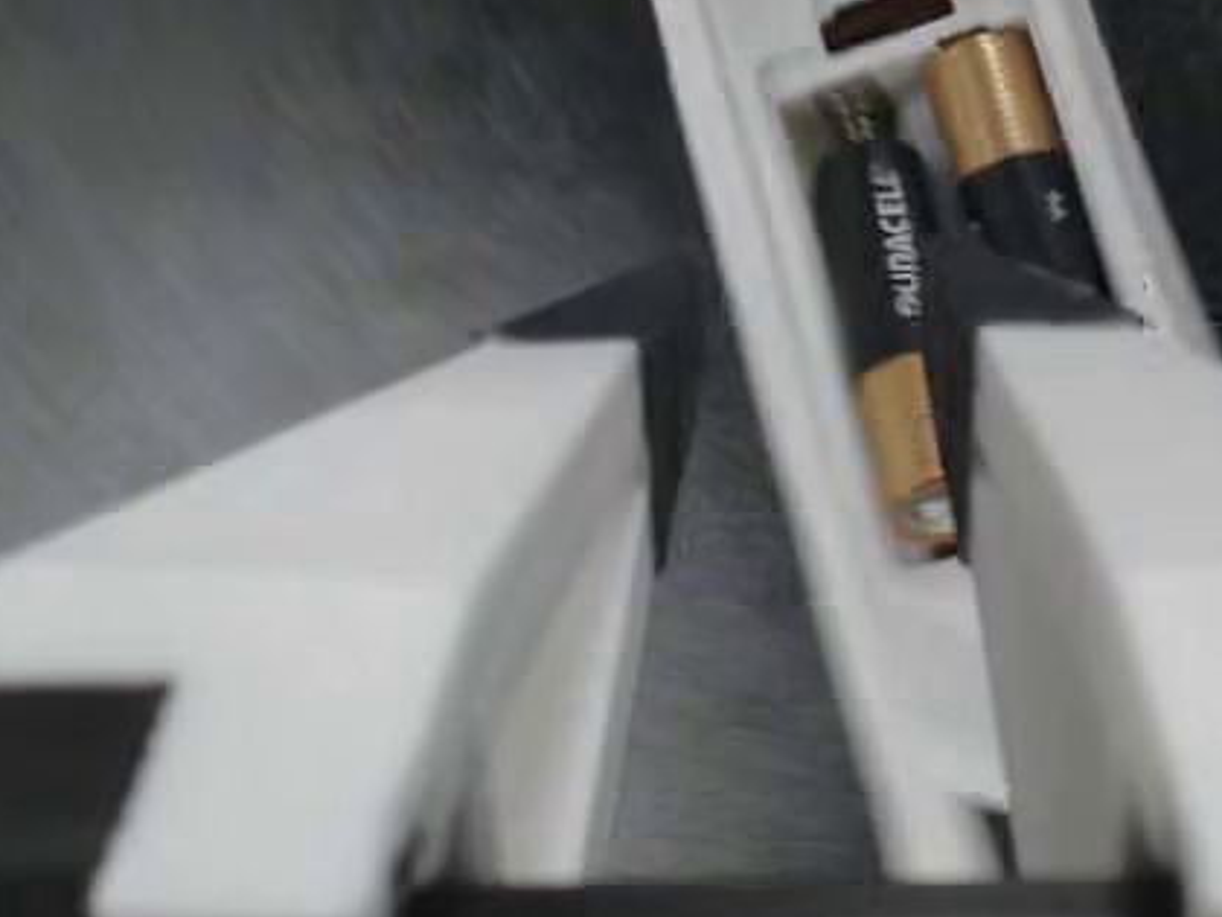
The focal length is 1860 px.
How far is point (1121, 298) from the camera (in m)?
0.197
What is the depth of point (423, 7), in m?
0.255
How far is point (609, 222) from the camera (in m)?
0.241
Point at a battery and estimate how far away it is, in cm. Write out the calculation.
Position in the image: (871, 176)
Edge pixels: (848, 85), (942, 553)
Size in the image = sqrt((942 - 848)^2 + (553 - 85)^2) = 477 px
Real size: about 5.6 cm
Depth = focal length * real size / size in the image = 1860 * 5.6 / 477 = 21.8 cm
